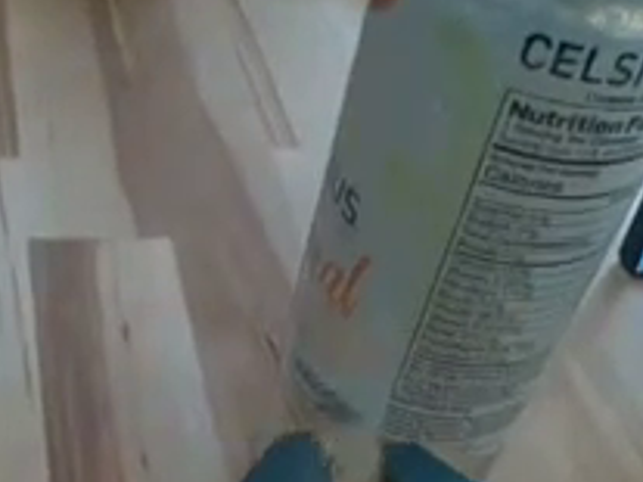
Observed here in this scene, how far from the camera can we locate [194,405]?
10.69 inches

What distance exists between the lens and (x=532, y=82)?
0.15m

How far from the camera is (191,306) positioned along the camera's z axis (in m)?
0.30

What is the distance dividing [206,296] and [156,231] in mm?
32

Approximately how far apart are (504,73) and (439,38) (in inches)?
0.45

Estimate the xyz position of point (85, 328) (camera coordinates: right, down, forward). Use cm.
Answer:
(-6.8, 2.5, 28.5)

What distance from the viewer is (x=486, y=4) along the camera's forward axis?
15.0 centimetres

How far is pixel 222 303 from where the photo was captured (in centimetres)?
30.4

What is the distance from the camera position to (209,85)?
0.39 meters

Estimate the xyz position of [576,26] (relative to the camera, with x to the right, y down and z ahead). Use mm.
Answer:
(36, -31, 148)

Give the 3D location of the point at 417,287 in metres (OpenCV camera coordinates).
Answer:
(0.017, 0.009, 0.182)

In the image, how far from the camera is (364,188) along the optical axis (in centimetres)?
18.0

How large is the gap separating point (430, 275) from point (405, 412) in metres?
0.04

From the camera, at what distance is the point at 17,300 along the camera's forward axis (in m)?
0.29

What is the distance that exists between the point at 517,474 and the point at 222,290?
0.337ft

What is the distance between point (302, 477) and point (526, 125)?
0.279ft

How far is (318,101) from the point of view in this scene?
40.2 centimetres
